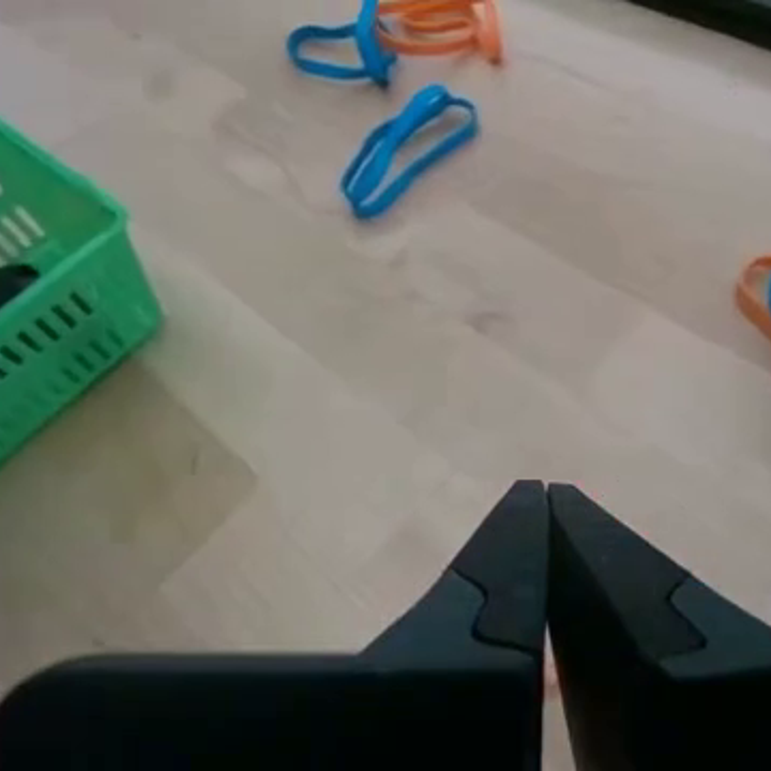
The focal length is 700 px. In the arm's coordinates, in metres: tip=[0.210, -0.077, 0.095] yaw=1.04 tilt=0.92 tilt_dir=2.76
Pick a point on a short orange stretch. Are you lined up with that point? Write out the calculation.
Short orange stretch: at (442, 33)
Going straight down, the gripper lands at: (597, 642)
Gap right in the picture ~ -0.056 m
Gap up in the picture ~ 0.309 m
Picture right, in the arm's axes = (cos(yaw), sin(yaw)) = (cos(1.04), sin(1.04)) = (0.506, 0.862)
Picture up, in the arm's axes = (-sin(yaw), cos(yaw)) = (-0.862, 0.506)
Move = gap right * picture right + gap up * picture up = -0.056 * (0.506, 0.862) + 0.309 * (-0.862, 0.506) = (-0.295, 0.108) m
Goal = tip + move = (0.210, -0.077) + (-0.295, 0.108) = (-0.085, 0.031) m
Distance to move = sqrt((-0.295)**2 + 0.108**2) = 0.314 m
Lined up (within 0.02 m)? 0.314 >= 0.02, so no
